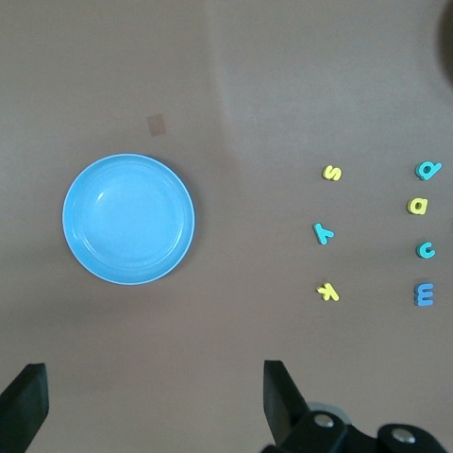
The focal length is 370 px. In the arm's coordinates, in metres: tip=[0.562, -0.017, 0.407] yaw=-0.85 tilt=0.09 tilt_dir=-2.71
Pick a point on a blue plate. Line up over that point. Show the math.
Blue plate: at (127, 220)
Going straight down, the gripper lands at: (180, 226)
Gap right in the picture ~ -0.081 m
Gap up in the picture ~ 0.010 m
Picture right, in the arm's axes = (cos(yaw), sin(yaw)) = (cos(-0.85), sin(-0.85)) = (0.660, -0.751)
Picture up, in the arm's axes = (-sin(yaw), cos(yaw)) = (0.751, 0.660)
Move = gap right * picture right + gap up * picture up = -0.081 * (0.660, -0.751) + 0.010 * (0.751, 0.660) = (-0.046, 0.067) m
Goal = tip + move = (0.562, -0.017) + (-0.046, 0.067) = (0.516, 0.050) m
Length of the move = sqrt((-0.046)**2 + 0.067**2) = 0.081 m
Already lined up (within 0.02 m)? 0.081 >= 0.02, so no
